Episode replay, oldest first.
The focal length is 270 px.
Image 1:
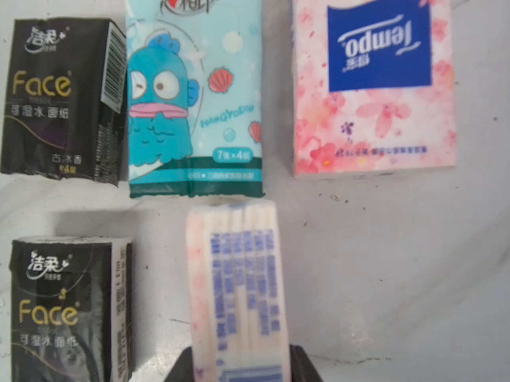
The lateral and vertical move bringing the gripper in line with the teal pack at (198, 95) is 17 mm left and 79 mm up.
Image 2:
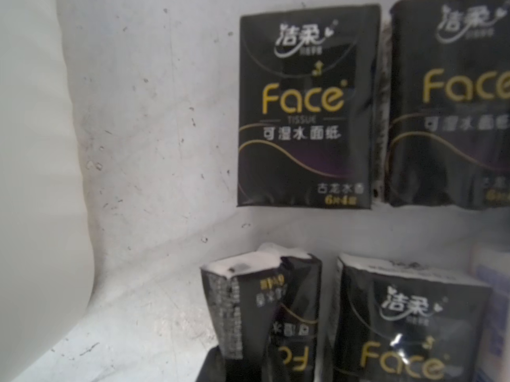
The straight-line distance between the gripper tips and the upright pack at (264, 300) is 32 mm.
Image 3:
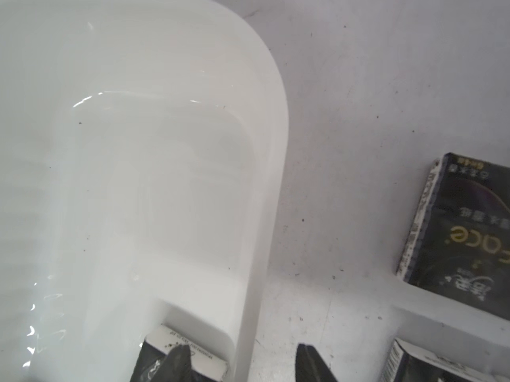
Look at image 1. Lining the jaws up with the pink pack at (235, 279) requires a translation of 3 mm left and 42 mm up.
